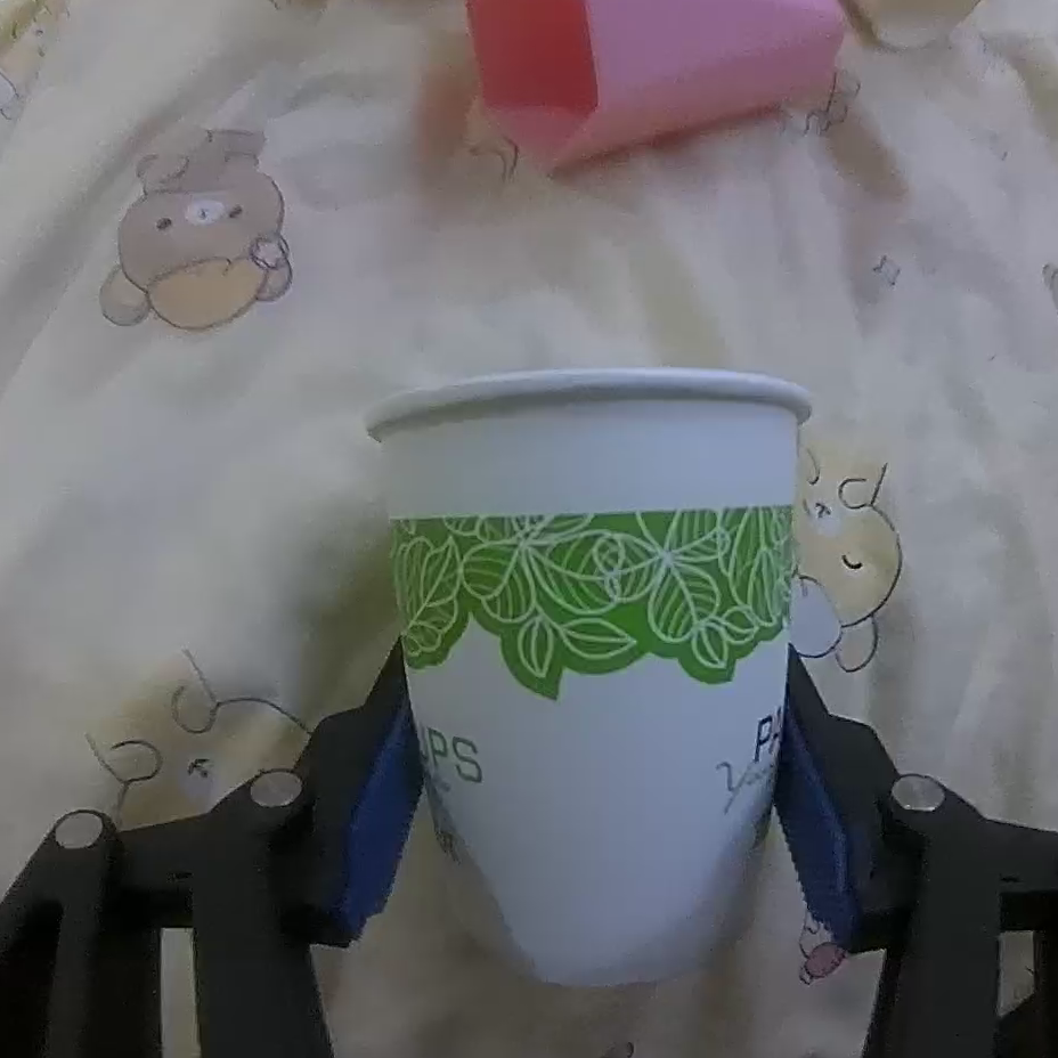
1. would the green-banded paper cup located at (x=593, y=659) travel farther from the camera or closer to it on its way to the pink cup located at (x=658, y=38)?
farther
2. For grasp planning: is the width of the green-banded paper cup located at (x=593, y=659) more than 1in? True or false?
true
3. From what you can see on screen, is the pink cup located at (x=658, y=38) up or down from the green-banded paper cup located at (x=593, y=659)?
up
